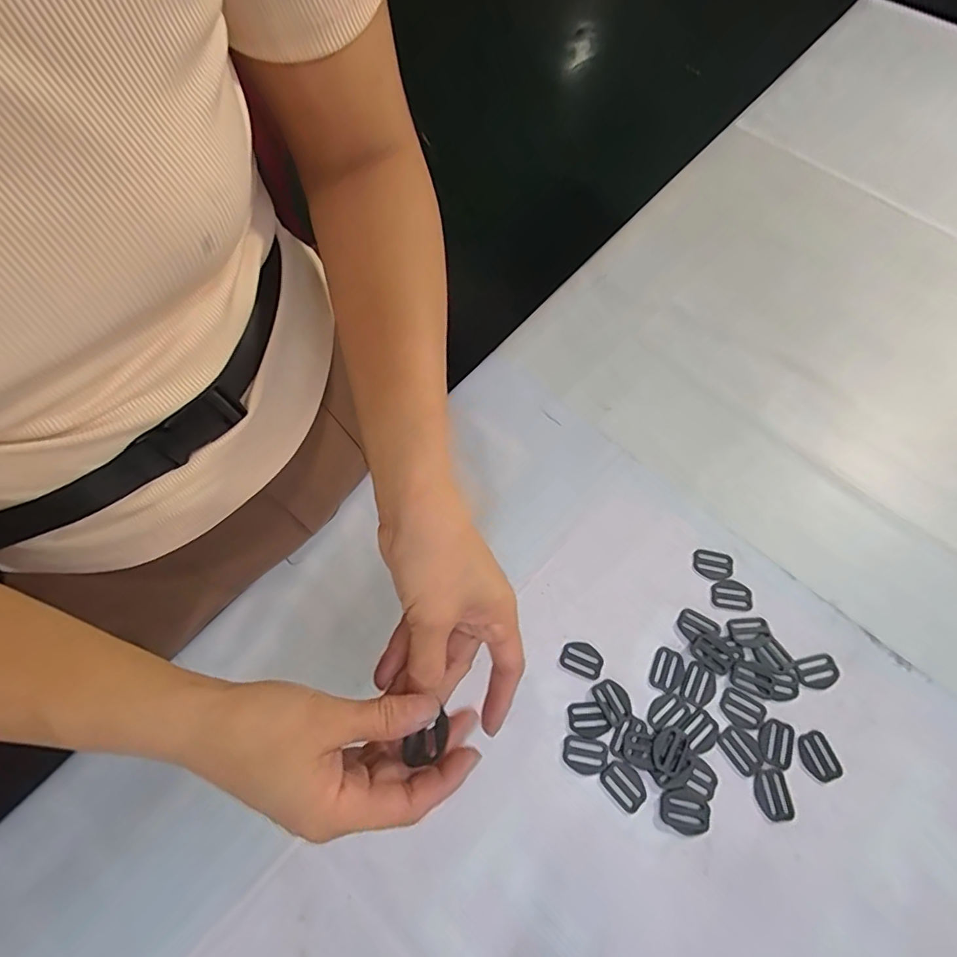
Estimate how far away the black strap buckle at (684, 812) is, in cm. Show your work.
Opposite edges: (659, 811), (710, 811)
True span ≈ 3.6 cm
Span in the image = 710 - 659 = 51 px
Focal length ≈ 520 px
Distance from the camera = focal length × true span / span in the image = 520 × 3.6 / 51 = 36.7 cm
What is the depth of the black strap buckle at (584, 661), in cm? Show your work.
Opposite edges: (561, 652), (602, 668)
True span ≈ 3.5 cm
Span in the image = √((602 - 561)² + (668 - 652)²) = 44 px
Distance from the camera = focal length × true span / span in the image = 520 × 3.5 / 44 = 41.4 cm
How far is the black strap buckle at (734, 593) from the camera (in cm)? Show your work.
Opposite edges: (710, 595), (752, 595)
True span ≈ 3.5 cm
Span in the image = 752 - 710 = 42 px
Distance from the camera = focal length × true span / span in the image = 520 × 3.5 / 42 = 43.3 cm
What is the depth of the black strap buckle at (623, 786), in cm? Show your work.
Opposite edges: (606, 765), (642, 804)
True span ≈ 3.8 cm
Span in the image = √((642 - 606)² + (804 - 765)²) = 53 px
Distance from the camera = focal length × true span / span in the image = 520 × 3.8 / 53 = 37.3 cm
